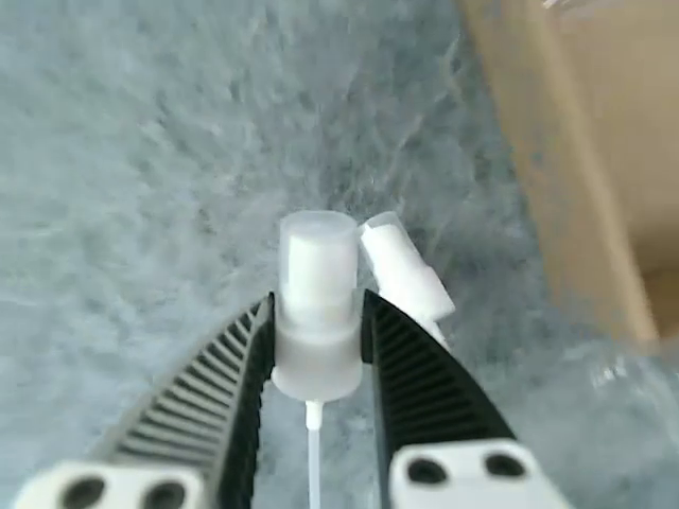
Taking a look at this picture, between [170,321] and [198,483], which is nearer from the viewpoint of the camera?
[198,483]

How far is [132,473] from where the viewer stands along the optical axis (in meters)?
0.074

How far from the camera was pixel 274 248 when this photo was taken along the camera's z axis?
0.556 feet

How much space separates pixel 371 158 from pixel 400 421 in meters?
0.102

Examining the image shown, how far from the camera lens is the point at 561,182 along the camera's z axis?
138 mm

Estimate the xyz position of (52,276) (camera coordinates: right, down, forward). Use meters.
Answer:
(-0.097, 0.009, 0.170)

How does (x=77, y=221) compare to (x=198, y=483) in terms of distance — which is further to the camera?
(x=77, y=221)

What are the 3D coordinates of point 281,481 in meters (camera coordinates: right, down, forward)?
(-0.018, 0.088, 0.184)

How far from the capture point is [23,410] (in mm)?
178

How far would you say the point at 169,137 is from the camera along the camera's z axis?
0.544 feet

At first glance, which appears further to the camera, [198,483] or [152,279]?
[152,279]

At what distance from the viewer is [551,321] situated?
17.5cm

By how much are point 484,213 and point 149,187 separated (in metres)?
0.117

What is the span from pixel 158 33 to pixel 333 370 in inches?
4.96

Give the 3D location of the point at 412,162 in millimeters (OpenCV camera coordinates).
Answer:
(29, -31, 167)

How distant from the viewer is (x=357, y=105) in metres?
0.165

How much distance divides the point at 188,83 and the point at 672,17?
158 mm

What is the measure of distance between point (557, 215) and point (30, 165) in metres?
0.176

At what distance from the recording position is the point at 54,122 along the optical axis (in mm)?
168

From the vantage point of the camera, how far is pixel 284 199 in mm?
167

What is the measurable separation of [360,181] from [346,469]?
108mm
